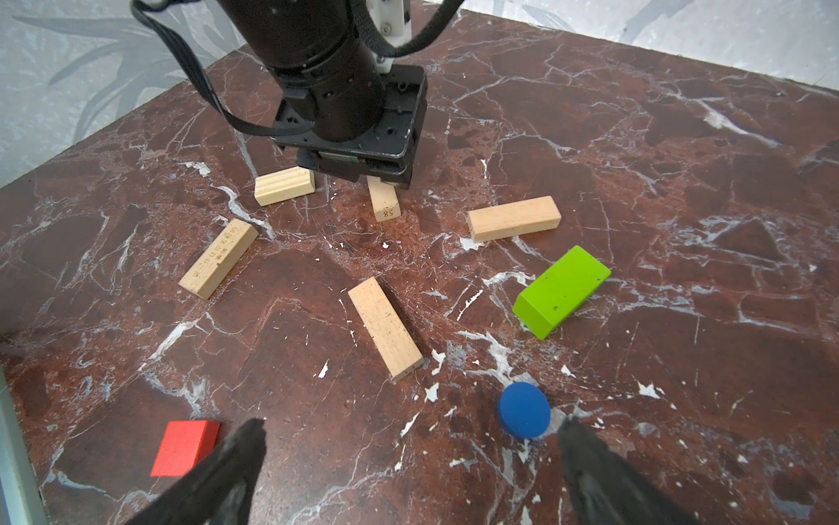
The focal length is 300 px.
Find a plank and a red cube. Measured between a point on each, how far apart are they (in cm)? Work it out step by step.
Plank: pixel (528, 215), depth ~ 25.9 cm
Red cube: pixel (188, 443), depth ~ 19.7 cm
Difference in the image plane ~ 29.5 cm
Depth difference = 25.9 - 19.7 = 6.2 cm
Distance = sqrt(difference in the image plane**2 + depth difference**2) = sqrt(29.5**2 + 6.2**2) = 30.1 cm
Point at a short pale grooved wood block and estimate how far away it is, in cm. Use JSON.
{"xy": [202, 279], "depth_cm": 26.3}
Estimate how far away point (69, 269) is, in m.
0.31
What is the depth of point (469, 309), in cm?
23.8
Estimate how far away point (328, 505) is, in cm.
18.4
